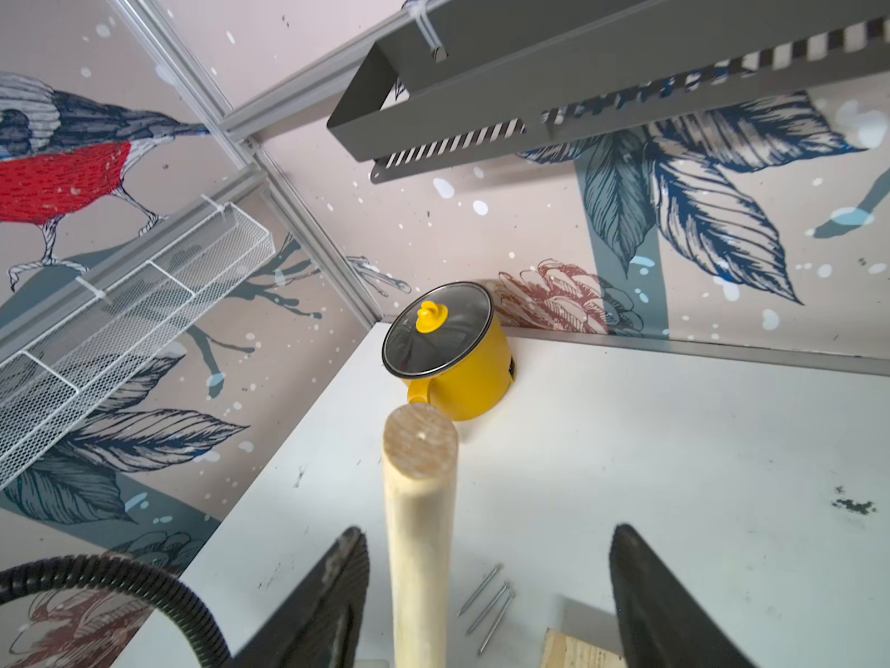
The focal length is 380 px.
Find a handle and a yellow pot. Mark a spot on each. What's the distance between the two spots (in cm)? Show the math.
Handle: at (419, 388), depth ≈ 46.6 cm
Yellow pot: at (444, 351), depth ≈ 48.1 cm
Gap in the image plane ≈ 5.1 cm
Depth gap = 48.1 − 46.6 = 1.5 cm
Total distance = √(gap in the image plane² + depth gap²) = √(5.1² + 1.5²) = 5.3 cm
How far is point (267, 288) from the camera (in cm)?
71.3
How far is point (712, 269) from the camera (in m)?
0.45
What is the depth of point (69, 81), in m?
0.49
